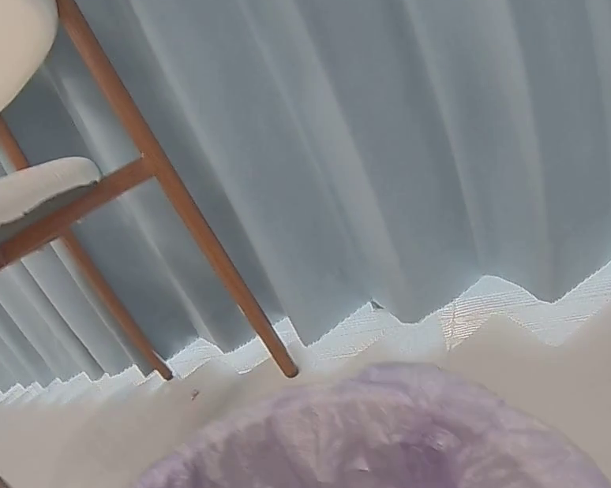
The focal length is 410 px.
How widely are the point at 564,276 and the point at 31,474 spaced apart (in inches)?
42.88

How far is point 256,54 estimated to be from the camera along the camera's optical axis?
0.56 m

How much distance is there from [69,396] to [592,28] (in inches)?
52.26

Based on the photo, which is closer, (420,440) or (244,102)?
(420,440)

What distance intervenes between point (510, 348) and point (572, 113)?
0.31m

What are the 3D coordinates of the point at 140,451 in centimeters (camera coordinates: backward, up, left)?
(-63.3, -35.1, 30.1)

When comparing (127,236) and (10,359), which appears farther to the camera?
(10,359)

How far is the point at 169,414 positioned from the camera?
2.327ft

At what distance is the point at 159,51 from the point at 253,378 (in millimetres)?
533

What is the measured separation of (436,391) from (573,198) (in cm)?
43.6

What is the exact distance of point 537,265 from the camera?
1.619 feet

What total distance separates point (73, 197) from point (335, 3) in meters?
0.37

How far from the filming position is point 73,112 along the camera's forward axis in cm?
64.7

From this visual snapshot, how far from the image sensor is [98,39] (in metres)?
0.54

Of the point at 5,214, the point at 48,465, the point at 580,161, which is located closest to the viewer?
the point at 5,214

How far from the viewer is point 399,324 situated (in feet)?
2.16

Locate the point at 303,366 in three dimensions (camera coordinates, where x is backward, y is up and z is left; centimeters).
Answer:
(-66.9, -20.5, 0.4)

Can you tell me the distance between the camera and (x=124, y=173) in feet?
1.72

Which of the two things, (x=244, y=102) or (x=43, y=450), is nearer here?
(x=244, y=102)

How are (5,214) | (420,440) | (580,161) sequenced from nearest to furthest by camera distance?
1. (420,440)
2. (5,214)
3. (580,161)

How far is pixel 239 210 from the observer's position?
1.941 feet

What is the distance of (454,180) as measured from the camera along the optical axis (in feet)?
1.80

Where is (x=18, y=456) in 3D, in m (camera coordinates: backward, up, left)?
(-0.810, -0.480, 0.738)
